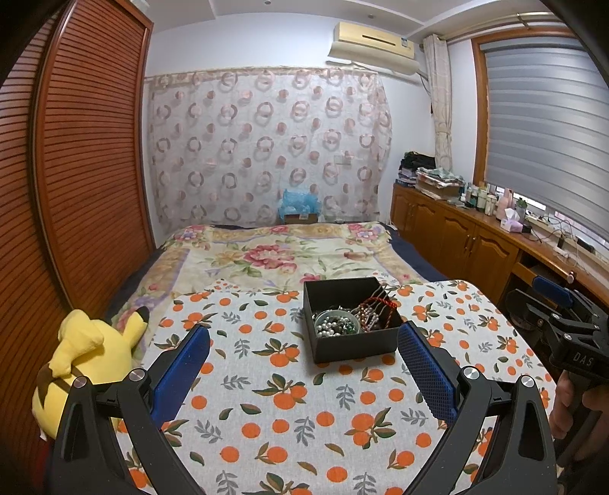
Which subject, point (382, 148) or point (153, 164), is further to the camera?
point (382, 148)

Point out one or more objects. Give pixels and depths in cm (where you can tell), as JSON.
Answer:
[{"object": "black open box", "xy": [352, 343], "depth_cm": 29.1}, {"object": "slatted wardrobe", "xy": [76, 171]}, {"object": "orange-print cloth", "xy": [289, 411], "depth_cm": 23.9}, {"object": "floral bedspread", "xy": [274, 255], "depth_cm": 122.6}, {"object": "yellow plush toy", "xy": [82, 354]}]

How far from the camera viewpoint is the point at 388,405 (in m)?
0.241

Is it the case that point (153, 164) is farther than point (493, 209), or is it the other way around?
point (153, 164)

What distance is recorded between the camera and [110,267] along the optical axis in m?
0.756

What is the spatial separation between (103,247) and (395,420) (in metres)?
1.087

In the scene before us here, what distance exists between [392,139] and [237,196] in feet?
5.374

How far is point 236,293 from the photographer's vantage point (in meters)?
0.437

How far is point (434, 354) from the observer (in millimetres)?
77

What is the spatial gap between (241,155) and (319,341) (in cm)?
201.9

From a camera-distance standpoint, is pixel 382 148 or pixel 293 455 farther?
pixel 382 148

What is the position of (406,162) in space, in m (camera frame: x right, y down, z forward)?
(1.023, -0.968, 2.048)

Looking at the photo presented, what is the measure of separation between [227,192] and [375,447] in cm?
217.2

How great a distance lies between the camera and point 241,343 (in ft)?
1.098

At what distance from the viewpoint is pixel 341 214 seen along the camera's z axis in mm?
2279

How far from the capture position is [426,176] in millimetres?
1678

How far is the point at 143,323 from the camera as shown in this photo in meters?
0.577

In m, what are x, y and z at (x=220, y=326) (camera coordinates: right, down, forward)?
(-0.139, 0.112, 0.363)
